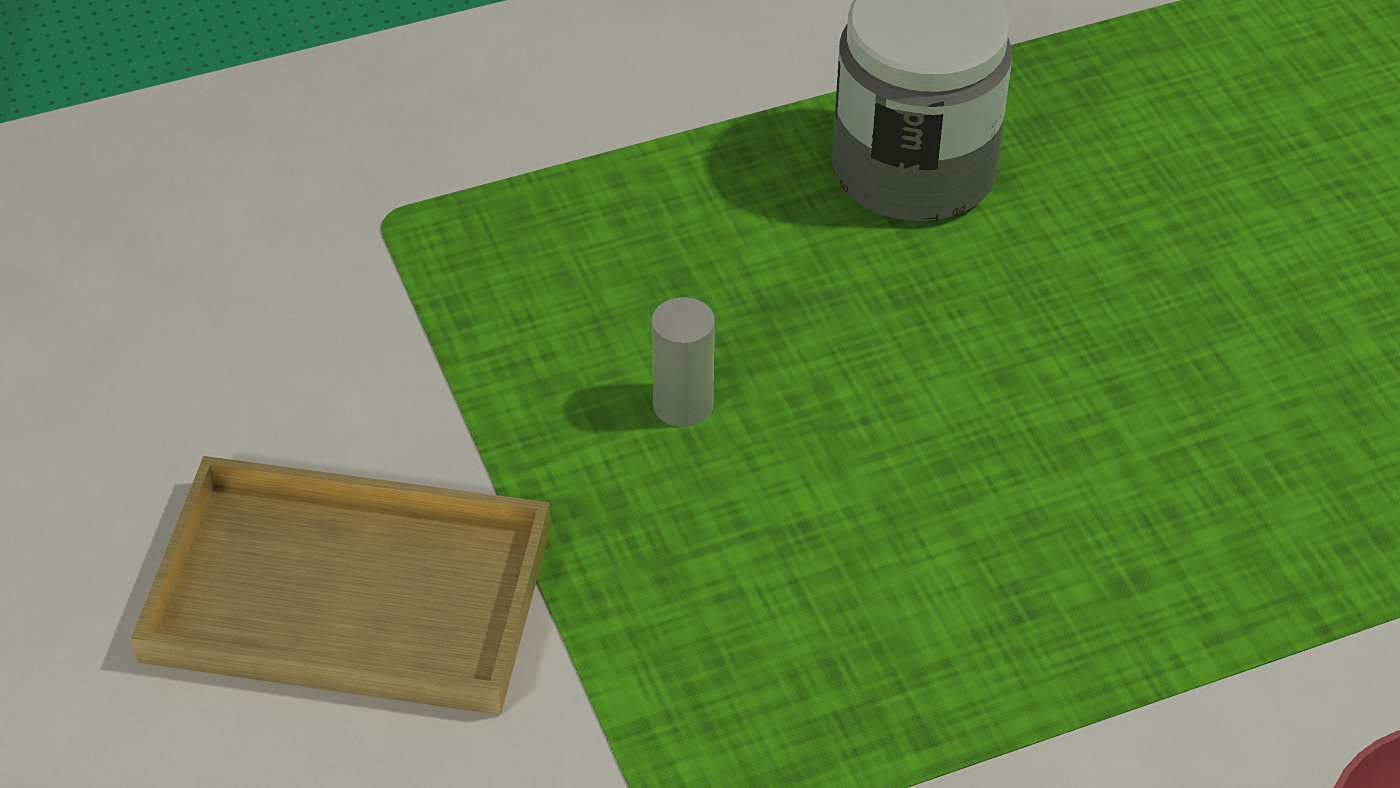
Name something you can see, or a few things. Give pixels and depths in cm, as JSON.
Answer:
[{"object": "cylinder", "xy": [683, 361], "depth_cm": 114.6}, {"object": "jar", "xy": [921, 105], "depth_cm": 121.0}]

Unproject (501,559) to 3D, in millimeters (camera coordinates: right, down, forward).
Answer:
(-90, 75, 1123)

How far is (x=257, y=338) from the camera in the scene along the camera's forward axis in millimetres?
1219

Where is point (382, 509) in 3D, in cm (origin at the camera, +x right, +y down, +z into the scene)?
(-14.7, 5.3, 114.2)

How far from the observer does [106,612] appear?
110.7cm

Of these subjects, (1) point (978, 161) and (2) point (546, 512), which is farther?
(1) point (978, 161)

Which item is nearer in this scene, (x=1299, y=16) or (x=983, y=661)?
(x=983, y=661)

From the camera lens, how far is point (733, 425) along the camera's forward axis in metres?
1.182

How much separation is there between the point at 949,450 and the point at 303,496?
304 mm

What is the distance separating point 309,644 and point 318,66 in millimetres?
395

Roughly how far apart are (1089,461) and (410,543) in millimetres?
321

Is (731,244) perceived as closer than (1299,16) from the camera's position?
Yes

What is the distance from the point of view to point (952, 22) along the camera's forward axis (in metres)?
1.221

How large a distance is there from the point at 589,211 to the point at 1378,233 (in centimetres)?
40.7

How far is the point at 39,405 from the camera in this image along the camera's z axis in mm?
1189

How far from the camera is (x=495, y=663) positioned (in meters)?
1.066

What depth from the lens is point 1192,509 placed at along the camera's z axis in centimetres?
114.9

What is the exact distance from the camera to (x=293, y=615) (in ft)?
3.612
